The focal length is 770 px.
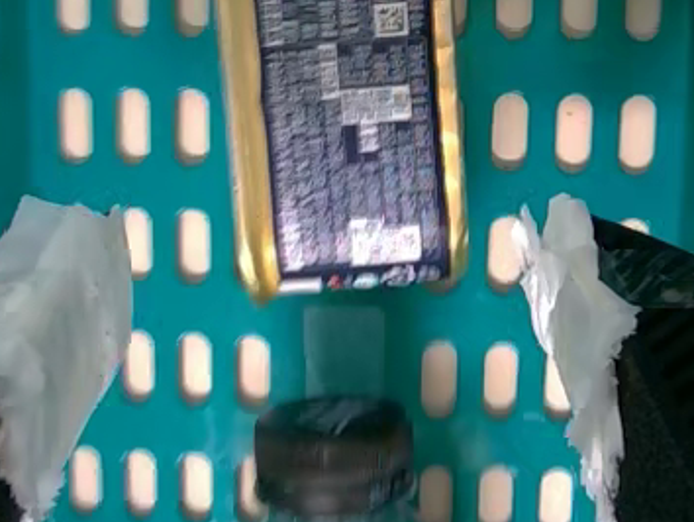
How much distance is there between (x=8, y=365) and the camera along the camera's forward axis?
0.10 meters

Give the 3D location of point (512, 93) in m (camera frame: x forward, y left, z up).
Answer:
(0.210, -0.046, 0.047)

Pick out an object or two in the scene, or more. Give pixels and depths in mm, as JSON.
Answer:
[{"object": "can", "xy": [355, 81], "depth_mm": 172}]

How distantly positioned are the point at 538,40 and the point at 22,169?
150mm

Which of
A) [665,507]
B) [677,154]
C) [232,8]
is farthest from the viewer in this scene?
[677,154]

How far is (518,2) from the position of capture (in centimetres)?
20.6

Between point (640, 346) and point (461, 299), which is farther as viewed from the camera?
point (461, 299)

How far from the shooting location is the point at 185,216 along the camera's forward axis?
0.22m

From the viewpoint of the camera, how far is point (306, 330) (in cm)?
22.5

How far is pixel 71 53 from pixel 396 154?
108 millimetres

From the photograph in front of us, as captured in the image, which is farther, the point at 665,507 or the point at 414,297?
the point at 414,297

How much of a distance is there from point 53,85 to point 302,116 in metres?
0.09

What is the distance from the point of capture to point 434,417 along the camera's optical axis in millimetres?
226

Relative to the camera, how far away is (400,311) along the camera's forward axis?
22.1 centimetres

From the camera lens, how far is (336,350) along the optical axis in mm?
225

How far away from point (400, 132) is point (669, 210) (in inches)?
3.49

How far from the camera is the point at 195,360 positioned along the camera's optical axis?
23.0 cm

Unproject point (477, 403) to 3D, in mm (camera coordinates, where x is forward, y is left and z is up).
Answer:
(224, -38, -42)
